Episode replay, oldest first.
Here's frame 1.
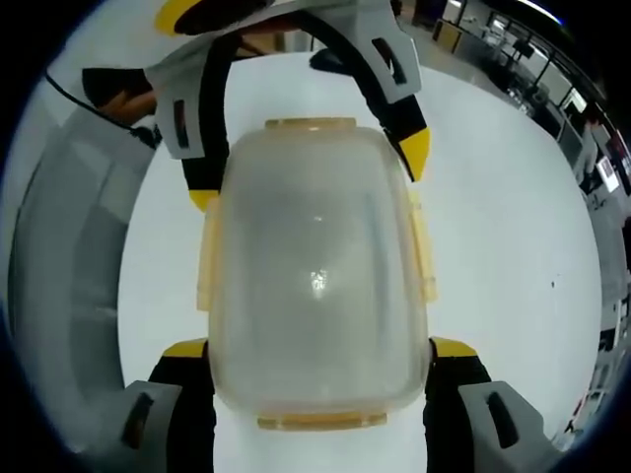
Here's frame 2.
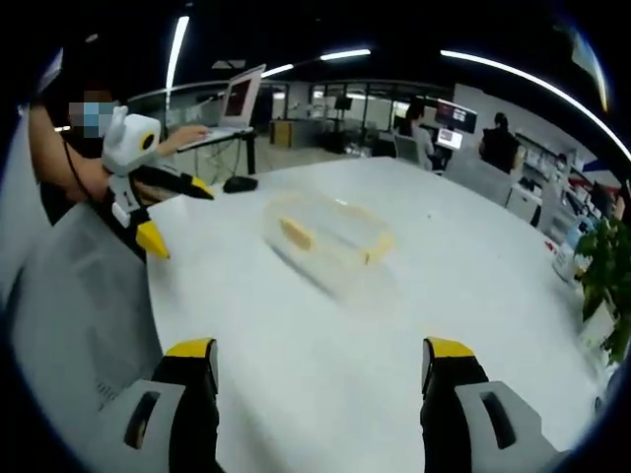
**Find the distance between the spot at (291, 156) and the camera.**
It's about 4.073 m away.

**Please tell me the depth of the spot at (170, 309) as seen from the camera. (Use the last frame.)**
0.211 m, roughly.

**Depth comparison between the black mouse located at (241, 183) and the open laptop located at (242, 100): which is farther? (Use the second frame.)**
My answer is the open laptop.

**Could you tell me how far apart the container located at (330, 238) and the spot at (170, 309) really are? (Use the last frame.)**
I get 0.280 m.

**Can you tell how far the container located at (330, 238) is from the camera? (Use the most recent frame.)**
Approximately 0.365 m.

